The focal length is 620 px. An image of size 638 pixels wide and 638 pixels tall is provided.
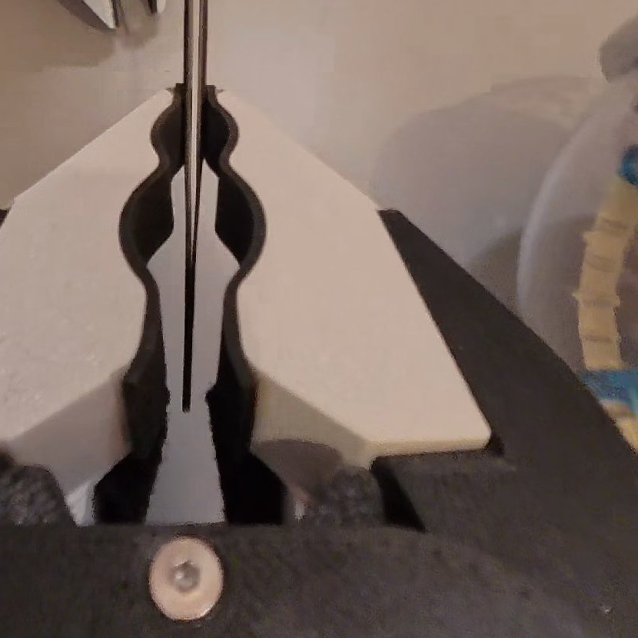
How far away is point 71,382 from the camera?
69mm

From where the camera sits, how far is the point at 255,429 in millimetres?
79

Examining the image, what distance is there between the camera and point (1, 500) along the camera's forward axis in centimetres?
6.0

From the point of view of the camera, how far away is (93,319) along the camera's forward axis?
0.075 meters

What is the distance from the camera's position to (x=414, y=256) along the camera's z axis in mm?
92

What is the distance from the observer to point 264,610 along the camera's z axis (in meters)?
0.056

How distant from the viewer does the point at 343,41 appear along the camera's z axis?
0.261 metres
